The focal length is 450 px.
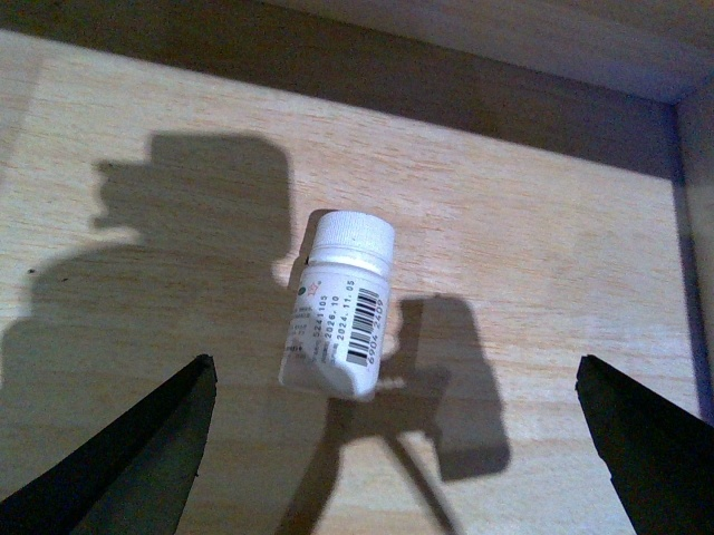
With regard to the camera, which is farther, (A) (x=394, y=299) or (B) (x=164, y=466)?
(A) (x=394, y=299)

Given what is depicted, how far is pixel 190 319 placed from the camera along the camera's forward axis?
14.5 cm

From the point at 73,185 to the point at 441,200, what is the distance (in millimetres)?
133

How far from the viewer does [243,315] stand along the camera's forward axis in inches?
5.85

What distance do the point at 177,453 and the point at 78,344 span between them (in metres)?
0.07

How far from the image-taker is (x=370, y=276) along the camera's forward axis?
13.4 centimetres

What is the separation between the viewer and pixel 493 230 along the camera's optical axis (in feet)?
0.59

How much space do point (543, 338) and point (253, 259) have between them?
113 mm

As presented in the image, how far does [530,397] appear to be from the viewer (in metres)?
0.16

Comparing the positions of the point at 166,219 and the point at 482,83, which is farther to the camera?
the point at 482,83

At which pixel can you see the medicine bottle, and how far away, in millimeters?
(340, 305), 128 millimeters

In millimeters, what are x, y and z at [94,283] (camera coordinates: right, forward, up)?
(-85, 142, -3)

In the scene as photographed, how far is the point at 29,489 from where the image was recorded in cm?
6.2

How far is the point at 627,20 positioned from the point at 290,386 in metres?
0.19

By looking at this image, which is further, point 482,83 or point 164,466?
point 482,83

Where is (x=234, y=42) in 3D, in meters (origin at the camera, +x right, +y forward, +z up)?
(-0.050, 0.179, 0.093)

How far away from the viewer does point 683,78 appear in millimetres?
204

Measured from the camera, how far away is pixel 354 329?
127mm
